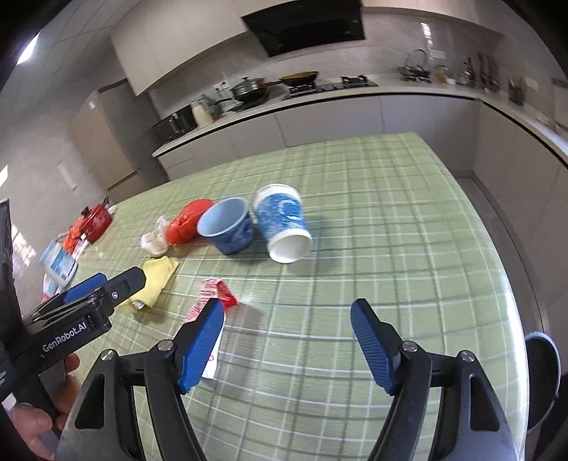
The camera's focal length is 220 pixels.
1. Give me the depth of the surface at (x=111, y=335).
Roughly 27.1cm.
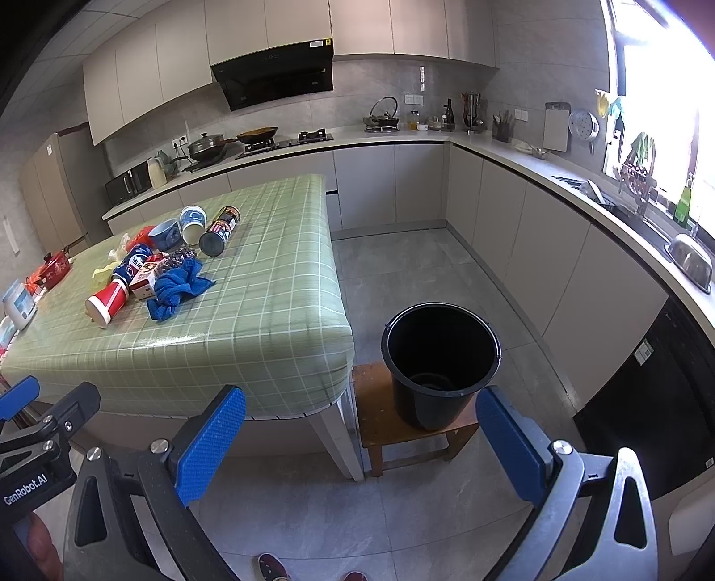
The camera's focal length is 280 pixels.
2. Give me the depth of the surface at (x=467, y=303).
Roughly 156.9cm.
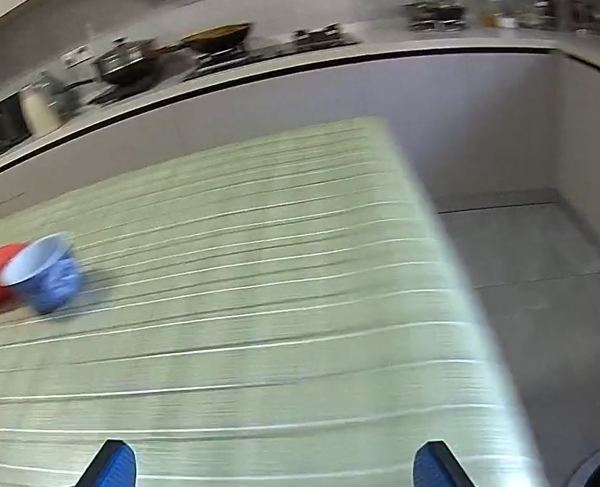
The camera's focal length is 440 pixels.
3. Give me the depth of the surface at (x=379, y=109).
Roughly 170.6cm.
